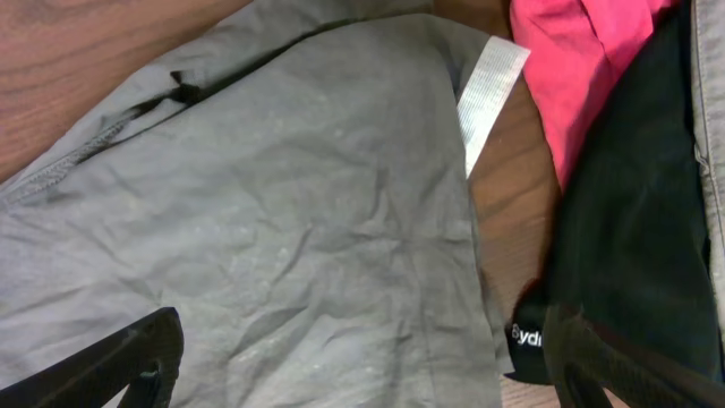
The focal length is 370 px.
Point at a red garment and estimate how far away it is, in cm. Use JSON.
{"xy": [585, 35], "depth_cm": 22.7}
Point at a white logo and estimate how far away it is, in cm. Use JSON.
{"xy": [527, 338], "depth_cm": 25.3}
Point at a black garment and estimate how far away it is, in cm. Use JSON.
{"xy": [628, 277], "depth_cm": 24.0}
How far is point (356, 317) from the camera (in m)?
0.26
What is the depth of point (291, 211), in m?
0.25
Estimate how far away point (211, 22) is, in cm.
23.7
